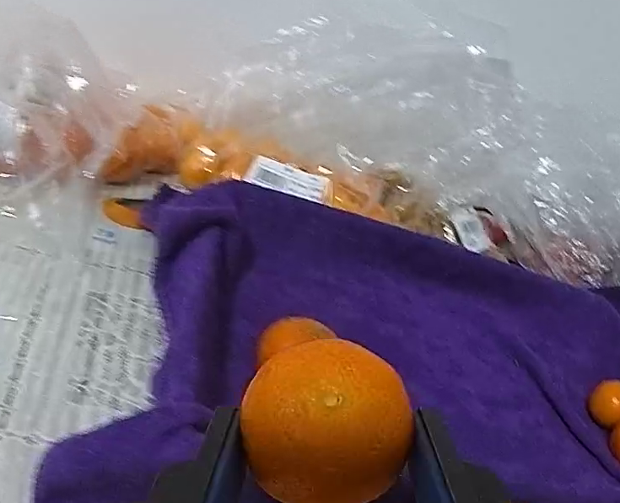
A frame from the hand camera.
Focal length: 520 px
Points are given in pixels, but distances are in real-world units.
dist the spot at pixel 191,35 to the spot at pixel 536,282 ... 34.5 cm.
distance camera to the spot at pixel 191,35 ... 40.6 cm.
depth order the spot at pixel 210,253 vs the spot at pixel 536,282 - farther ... The spot at pixel 536,282.
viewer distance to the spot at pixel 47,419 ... 17.9 cm.
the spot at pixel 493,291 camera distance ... 37.0 cm.
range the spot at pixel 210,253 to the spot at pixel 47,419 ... 11.4 cm.
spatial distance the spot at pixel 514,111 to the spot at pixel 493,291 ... 18.2 cm.
